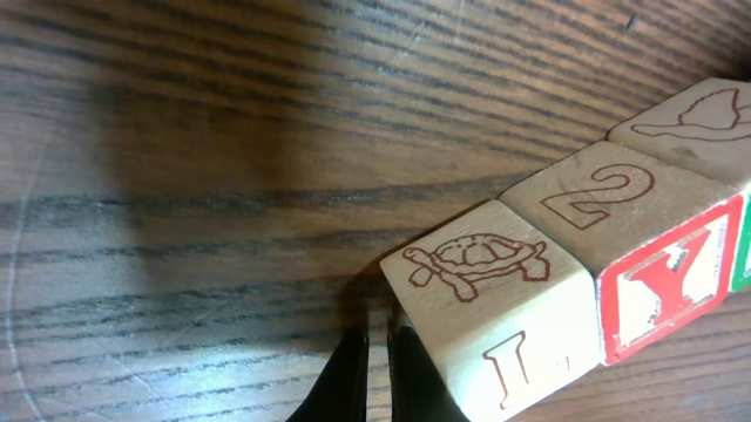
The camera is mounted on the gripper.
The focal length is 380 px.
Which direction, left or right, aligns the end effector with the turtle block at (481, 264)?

Relative to the gripper, the turtle block at (481, 264) is on the right.

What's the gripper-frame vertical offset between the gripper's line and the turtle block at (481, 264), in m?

Relative to where the jaws point in the wrist view, the turtle block at (481, 264) is 0.029 meters up.

